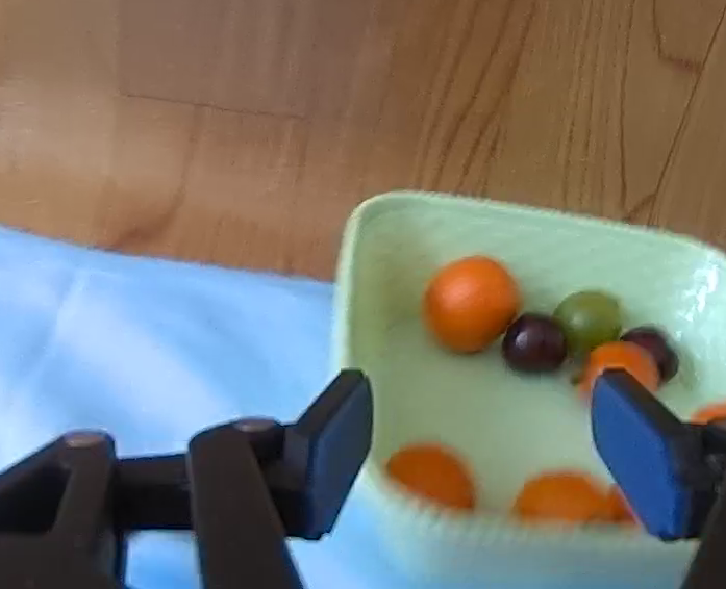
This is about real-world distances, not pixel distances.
Compute the norm of the vector from point (177, 332) to point (282, 293). Answer: I'd say 5.4 cm.
Point (129, 101) to point (646, 287), how far? Answer: I get 24.8 cm.
What's the distance to point (642, 582) from the camera position? Answer: I'd estimate 19.9 cm.
From point (642, 582), how far is point (328, 107)? Answer: About 24.0 cm, straight-line.
Camera distance of point (129, 101)? Answer: Roughly 34.2 cm from the viewpoint.
I need to know: is point (282, 293) over 19 cm from the camera? Answer: Yes.
Depth reading at point (646, 287)? Answer: I'd say 32.0 cm.
From where this photo was taken, how far away is point (177, 332)? Answer: Around 29.1 cm.
